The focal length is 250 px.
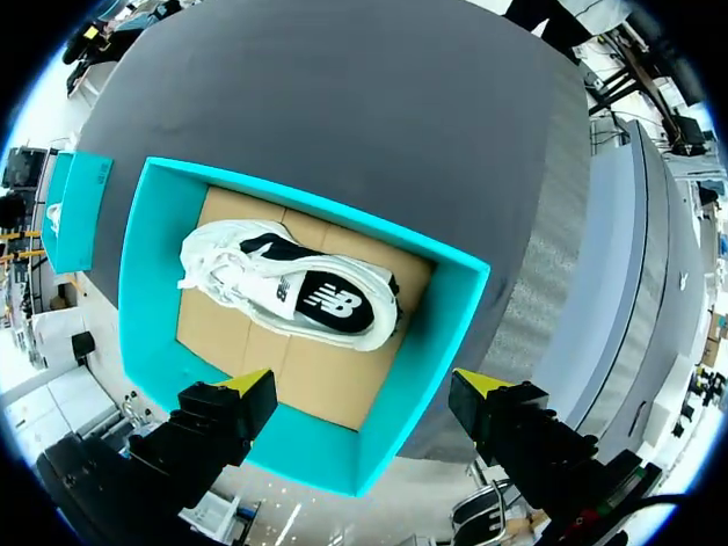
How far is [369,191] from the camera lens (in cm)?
30.7

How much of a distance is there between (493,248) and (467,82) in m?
0.28

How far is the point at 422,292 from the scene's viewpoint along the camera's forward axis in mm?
308

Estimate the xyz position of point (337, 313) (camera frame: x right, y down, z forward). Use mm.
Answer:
(-29, 44, 265)

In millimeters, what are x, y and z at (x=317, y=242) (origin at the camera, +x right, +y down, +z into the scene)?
(-60, -39, 308)

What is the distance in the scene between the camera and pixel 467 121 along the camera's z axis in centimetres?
29.2

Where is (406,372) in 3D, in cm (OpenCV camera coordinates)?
(4.7, 11.1, 25.4)

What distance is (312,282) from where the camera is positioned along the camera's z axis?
0.866ft

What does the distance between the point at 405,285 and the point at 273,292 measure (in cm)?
16.3

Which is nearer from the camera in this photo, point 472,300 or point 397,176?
point 472,300

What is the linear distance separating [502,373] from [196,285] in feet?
1.45

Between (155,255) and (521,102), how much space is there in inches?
24.45

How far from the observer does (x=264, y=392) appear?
0.10 meters

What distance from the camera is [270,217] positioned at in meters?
0.31

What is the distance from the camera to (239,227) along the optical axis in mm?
262

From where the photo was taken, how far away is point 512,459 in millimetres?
46

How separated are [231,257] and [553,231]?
0.45 metres

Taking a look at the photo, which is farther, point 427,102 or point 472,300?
point 427,102

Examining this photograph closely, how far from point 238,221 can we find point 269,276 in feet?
0.35

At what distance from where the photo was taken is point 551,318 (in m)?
0.32
